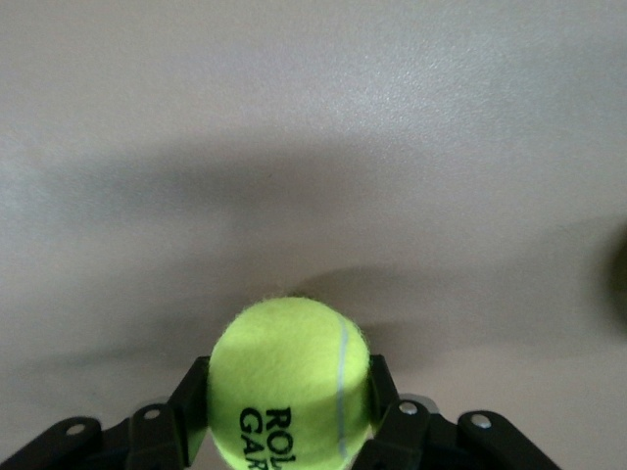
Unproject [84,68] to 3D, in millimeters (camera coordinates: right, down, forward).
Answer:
(-95, -70, 155)

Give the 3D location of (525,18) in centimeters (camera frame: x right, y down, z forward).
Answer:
(8.2, -8.5, 14.7)

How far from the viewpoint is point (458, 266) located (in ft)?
0.56

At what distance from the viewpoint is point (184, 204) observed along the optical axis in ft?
0.55

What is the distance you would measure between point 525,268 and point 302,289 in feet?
0.33

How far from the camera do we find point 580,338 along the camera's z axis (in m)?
0.18

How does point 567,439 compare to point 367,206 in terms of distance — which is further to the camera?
point 567,439

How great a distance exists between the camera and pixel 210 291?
176 mm

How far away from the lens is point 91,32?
0.498 feet

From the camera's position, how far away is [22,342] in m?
0.18

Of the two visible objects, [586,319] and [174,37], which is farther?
[586,319]

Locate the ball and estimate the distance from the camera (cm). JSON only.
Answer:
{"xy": [290, 378], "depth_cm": 12.3}

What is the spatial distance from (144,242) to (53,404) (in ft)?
0.34

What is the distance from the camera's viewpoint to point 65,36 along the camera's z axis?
0.500 ft

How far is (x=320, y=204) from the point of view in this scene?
0.17m

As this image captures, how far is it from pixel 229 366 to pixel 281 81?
112mm

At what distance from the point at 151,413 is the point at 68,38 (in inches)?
5.85
